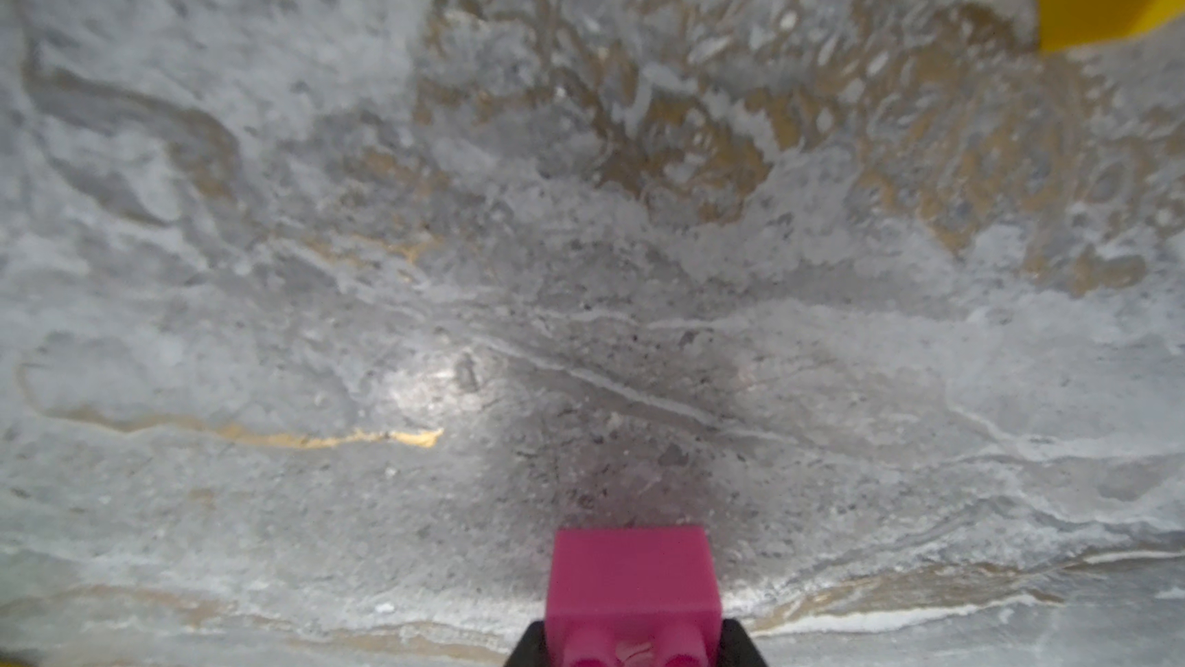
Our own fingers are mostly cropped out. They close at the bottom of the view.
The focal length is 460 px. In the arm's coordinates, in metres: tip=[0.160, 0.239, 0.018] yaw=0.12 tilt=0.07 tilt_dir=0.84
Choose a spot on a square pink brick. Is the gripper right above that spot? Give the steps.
Square pink brick: pixel (630, 589)
Where the gripper would land: (642, 649)
Error right in the image ≈ -0.003 m
Error up in the image ≈ 0.017 m
Image right, in the arm's axes = (cos(yaw), sin(yaw)) = (cos(0.12), sin(0.12)) = (0.993, 0.120)
Image up, in the arm's axes = (-sin(yaw), cos(yaw)) = (-0.120, 0.993)
Move = error right × image right + error up × image up = -0.003 × (0.993, 0.120) + 0.017 × (-0.120, 0.993) = (-0.005, 0.017) m
New position = tip + move = (0.160, 0.239) + (-0.005, 0.017) = (0.155, 0.256) m
Length of the move = √((-0.005)² + 0.017²) = 0.018 m
Lined up (within 0.02 m)? 0.018 < 0.02, so yes
